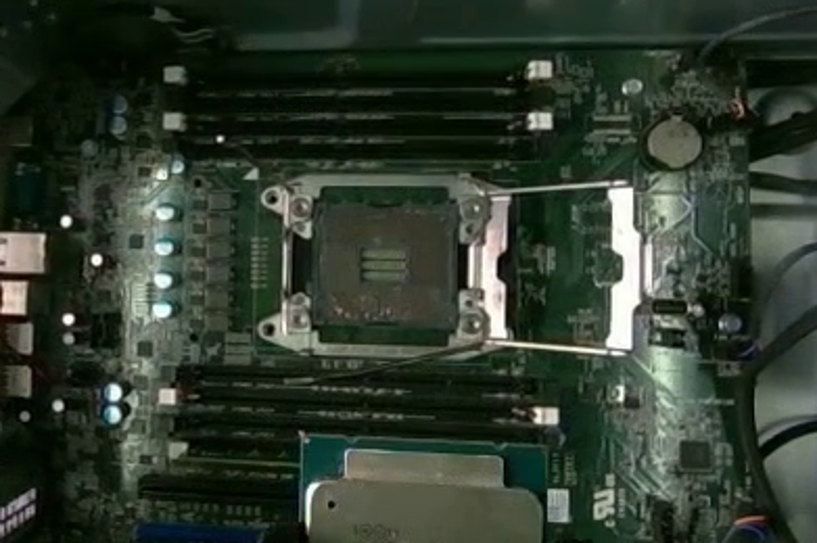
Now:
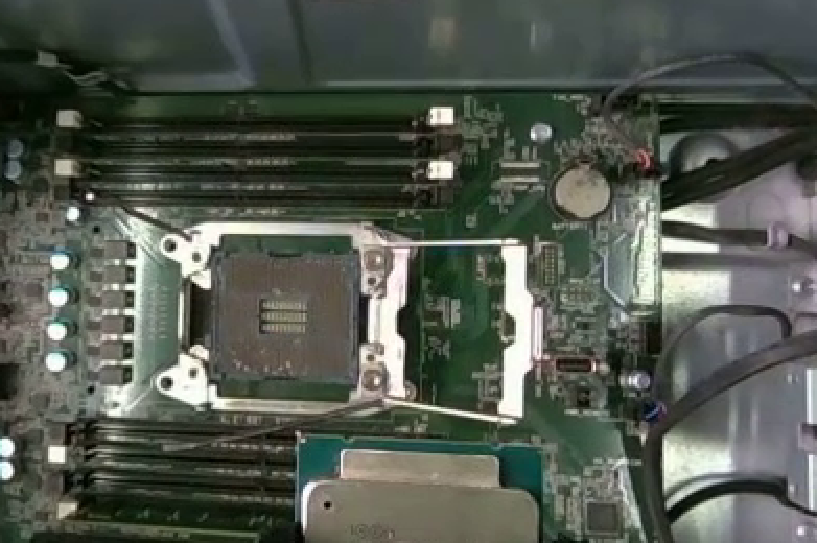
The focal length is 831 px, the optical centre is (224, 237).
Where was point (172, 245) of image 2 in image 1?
[273, 197]
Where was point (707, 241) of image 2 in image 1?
[792, 192]
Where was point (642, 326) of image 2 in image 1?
[733, 271]
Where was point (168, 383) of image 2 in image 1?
[270, 330]
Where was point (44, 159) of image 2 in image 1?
[147, 116]
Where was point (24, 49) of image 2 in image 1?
[141, 3]
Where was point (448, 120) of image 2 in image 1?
[546, 73]
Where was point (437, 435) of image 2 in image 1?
[532, 378]
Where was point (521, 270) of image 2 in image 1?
[628, 209]
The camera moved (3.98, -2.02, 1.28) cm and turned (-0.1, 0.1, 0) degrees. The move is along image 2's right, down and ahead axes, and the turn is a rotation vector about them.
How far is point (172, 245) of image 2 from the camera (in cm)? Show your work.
Same point in image 1: (273, 197)
Lens distortion: small
Without the rotation = (273, 197) rotated by (0.1, -0.1, 0) degrees = (272, 196)
Shift in x = 272 − 172 = 100 px
Pixels from centre = 272 − 224 = 48 px
Depth = (focal length × move right − pixels from centre × move ahead) ÷ shift = (831 × 3.98 − 48 × 1.28) ÷ 100 = (3307.38 − 61.44) ÷ 100 = 3245.94 ÷ 100 = 32.5 cm
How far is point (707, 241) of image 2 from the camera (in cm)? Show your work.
Same point in image 1: (792, 192)
Lens distortion: small
Without the rotation = (792, 192) rotated by (0.1, -0.1, 0) degrees = (790, 191)
Shift in x = 790 − 707 = 83 px
Pixels from centre = 790 − 224 = 566 px
Depth = (focal length × move right − pixels from centre × move ahead) ÷ shift = (831 × 3.98 − 566 × 1.28) ÷ 83 = (3307.38 − 724.48) ÷ 83 = 2582.9 ÷ 83 = 31.1 cm
